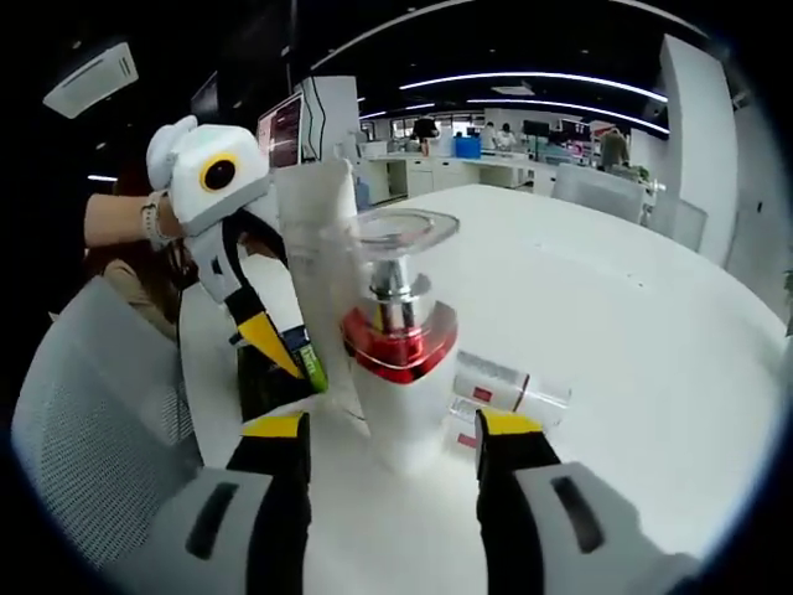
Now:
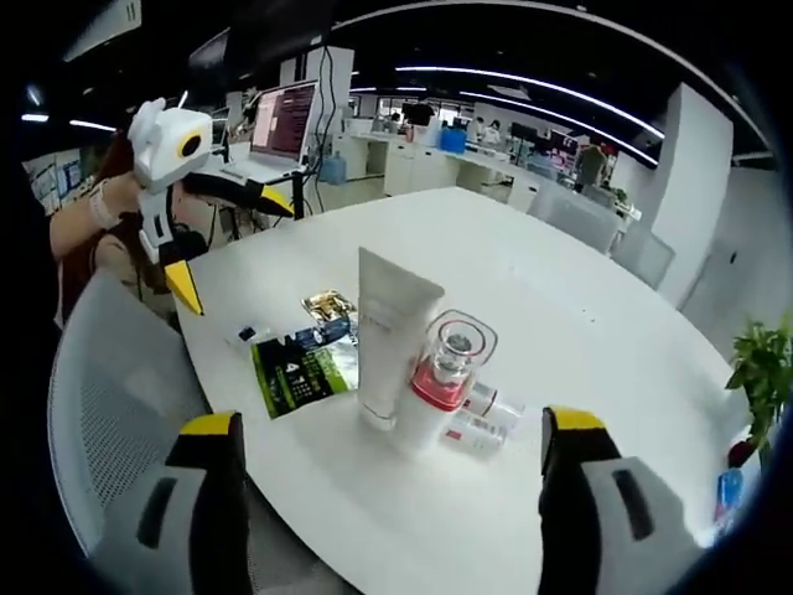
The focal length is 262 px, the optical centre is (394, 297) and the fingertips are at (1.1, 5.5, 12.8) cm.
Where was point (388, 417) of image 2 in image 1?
[364, 416]
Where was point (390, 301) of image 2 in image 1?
[303, 218]
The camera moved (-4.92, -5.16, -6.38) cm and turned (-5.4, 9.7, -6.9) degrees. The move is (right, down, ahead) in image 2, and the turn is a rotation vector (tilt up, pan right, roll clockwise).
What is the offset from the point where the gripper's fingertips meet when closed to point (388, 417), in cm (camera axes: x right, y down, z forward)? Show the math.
Same point in image 1: (364, 416)
Lens distortion: small
With the camera's turn undone = (364, 416) rotated by (5.4, -9.7, 6.9) degrees = (307, 384)
Shift in x = 307 - 388 = -81 px
Pixels from centre = 307 - 394 = -87 px
Depth = (focal length · move right - pixels from centre · move ahead) / shift = (262 · (-4.92) - (-87) · (-6.38)) / (-81) = (-1289.04 - 555.06) / (-81) = -1844.1 / (-81) = 22.8 cm
Right of the camera ≈ -0.5 cm
Down from the camera ≈ 11.2 cm
From the fingertips = (right, down, depth) - fingertips = (-0.5, 11.2, 22.8) - (1.1, 5.5, 12.8) = (-1.6, 5.7, 10.0) cm
Would closing now pinch that exact spot? no
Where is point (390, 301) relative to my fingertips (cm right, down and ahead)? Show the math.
Same point in image 1: (303, 218)
Lens distortion: small
With the camera's turn undone = (303, 218) rotated by (5.4, -9.7, 6.9) degrees = (258, 168)
Shift in y = 168 - 301 = -133 px
Pixels from centre = 168 - 297 = -129 px
Depth = (focal length · move down - pixels from centre · move ahead) / shift = (262 · (-5.16) - (-129) · (-6.38)) / (-133) = (-1351.92 - 823.02) / (-133) = -2174.94 / (-133) = 16.4 cm
Right of the camera = (x - centre x) · depth / focal length = (390 - 394) · 16.4 / 262 = -0.3 cm
Down from the camera = (y - centre y) · depth / focal length = (301 - 297) · 16.4 / 262 = 0.3 cm
From the fingertips = (right, down, depth) - fingertips = (-0.3, 0.3, 16.4) - (1.1, 5.5, 12.8) = (-1.4, -5.2, 3.6) cm
Would closing now pinch that exact spot? no
